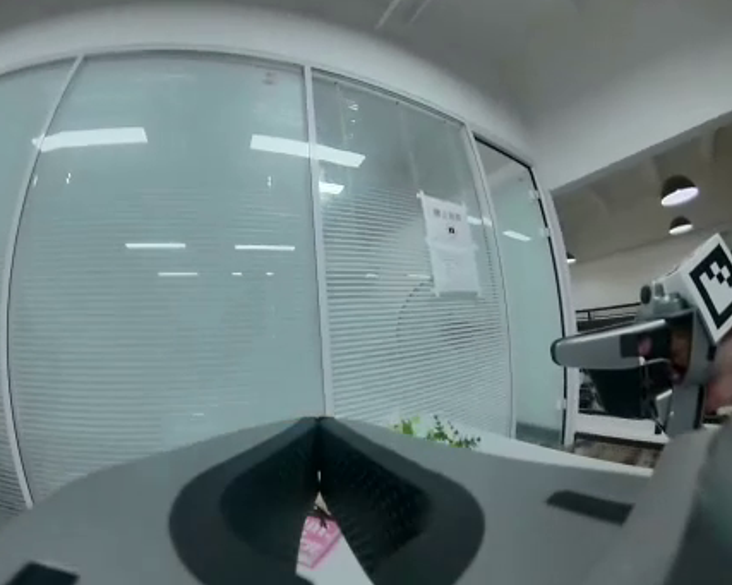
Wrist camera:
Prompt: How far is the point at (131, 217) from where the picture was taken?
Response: approx. 588 mm

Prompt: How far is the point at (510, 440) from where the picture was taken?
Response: approx. 703 mm

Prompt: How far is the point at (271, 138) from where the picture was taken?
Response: approx. 876 mm

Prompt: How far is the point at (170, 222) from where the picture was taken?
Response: approx. 655 mm

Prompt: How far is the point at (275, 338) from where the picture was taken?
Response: approx. 776 mm

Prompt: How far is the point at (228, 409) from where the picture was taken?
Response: approx. 670 mm

